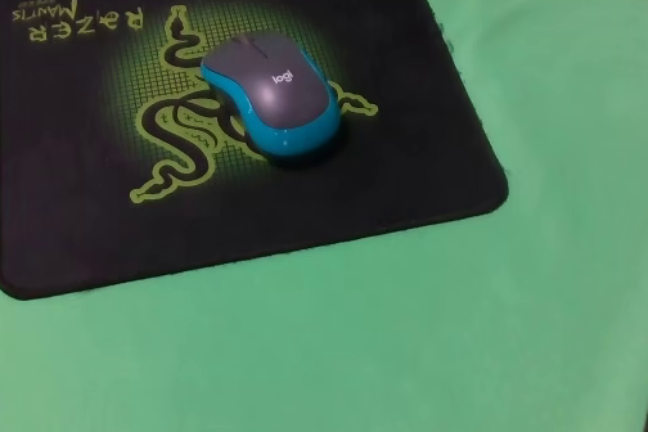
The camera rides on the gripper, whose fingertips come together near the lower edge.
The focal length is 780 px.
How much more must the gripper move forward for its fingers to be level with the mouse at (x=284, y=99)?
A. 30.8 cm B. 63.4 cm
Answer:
A. 30.8 cm
